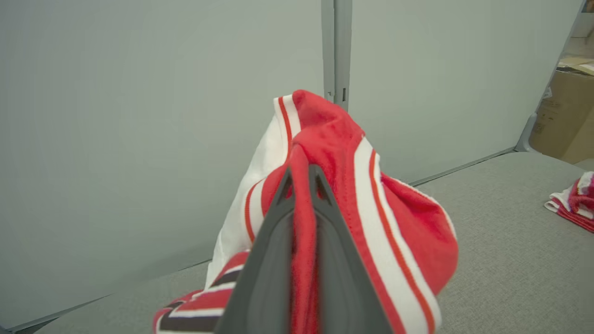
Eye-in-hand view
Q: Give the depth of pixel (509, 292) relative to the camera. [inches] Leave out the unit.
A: 9.4
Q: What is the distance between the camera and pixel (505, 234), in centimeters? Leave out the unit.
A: 30.1
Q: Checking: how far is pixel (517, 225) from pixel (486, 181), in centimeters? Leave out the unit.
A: 10.3
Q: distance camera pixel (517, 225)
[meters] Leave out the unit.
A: 0.311
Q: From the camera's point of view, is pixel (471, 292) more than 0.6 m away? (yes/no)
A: No
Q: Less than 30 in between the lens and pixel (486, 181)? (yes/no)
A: Yes
